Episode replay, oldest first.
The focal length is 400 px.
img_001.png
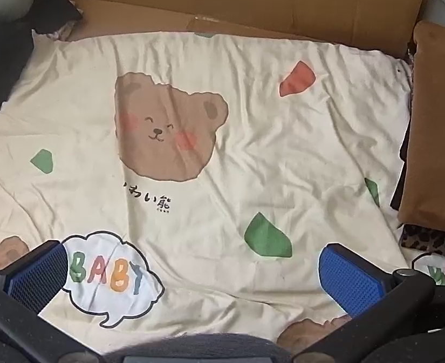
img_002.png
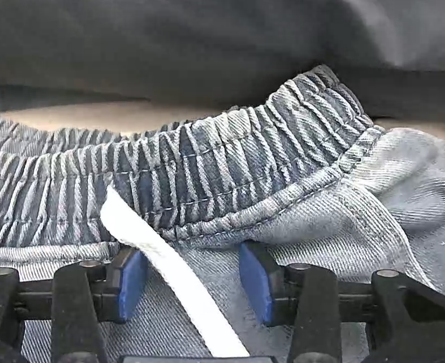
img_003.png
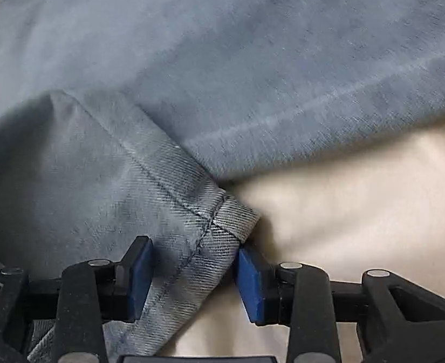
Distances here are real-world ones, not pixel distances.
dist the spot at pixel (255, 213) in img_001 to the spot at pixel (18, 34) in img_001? 583 mm
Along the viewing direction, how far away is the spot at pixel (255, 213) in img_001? 566 mm
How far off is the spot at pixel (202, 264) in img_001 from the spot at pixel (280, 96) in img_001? 300 mm
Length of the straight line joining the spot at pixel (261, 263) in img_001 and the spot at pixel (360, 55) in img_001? 404 mm
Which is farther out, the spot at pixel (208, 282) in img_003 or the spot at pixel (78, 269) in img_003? the spot at pixel (208, 282) in img_003
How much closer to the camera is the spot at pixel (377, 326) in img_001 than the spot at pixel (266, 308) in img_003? 23 mm
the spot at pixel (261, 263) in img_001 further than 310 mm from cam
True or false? true
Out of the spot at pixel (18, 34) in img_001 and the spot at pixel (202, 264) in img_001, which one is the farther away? the spot at pixel (18, 34) in img_001
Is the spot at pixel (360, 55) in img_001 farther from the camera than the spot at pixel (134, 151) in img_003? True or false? true
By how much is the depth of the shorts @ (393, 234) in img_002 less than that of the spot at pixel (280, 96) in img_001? 524 mm
